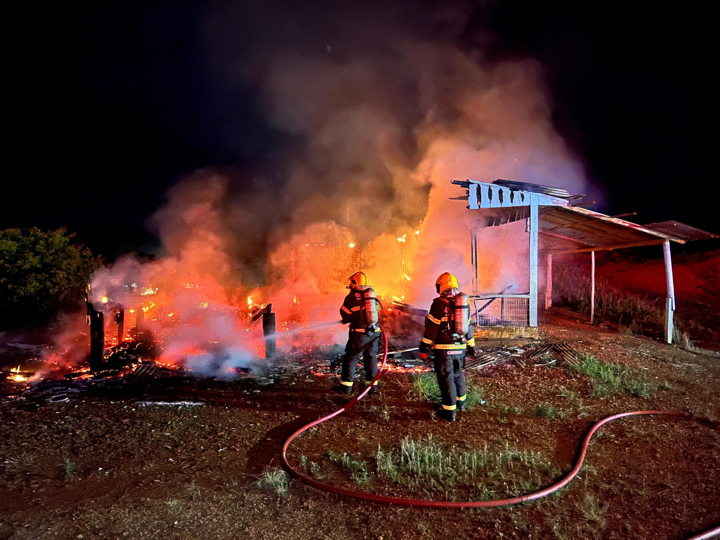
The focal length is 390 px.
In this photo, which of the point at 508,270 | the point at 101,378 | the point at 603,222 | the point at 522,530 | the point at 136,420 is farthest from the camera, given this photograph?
the point at 508,270

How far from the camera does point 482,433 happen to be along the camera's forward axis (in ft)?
14.3

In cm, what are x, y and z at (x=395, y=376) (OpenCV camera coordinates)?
(62, 184, 668)

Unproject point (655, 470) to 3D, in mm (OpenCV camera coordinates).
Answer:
(2670, 1814, 3506)

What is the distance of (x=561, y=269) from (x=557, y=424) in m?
21.6

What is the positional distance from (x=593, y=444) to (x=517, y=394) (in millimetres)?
1744

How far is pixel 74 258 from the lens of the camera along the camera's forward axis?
1267 cm

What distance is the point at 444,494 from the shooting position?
3.10 m

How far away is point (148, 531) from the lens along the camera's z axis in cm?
263

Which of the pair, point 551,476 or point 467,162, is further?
point 467,162

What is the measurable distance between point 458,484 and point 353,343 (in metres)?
2.93

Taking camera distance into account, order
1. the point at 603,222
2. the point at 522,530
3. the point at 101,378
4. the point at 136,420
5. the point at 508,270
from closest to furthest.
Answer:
the point at 522,530 < the point at 136,420 < the point at 101,378 < the point at 603,222 < the point at 508,270

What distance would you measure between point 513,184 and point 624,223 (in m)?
2.66

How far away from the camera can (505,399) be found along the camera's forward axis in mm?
5547

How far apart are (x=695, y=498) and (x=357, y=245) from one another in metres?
18.7

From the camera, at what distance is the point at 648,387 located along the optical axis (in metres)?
5.77

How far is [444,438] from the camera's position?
13.8 feet

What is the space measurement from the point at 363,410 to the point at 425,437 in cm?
108

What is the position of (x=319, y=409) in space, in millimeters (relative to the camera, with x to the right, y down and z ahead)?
(-532, 1828, 5078)

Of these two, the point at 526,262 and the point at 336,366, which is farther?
the point at 526,262

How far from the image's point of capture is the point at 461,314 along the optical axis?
4.93 metres

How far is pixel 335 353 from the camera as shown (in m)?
8.31

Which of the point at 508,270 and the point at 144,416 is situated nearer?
the point at 144,416
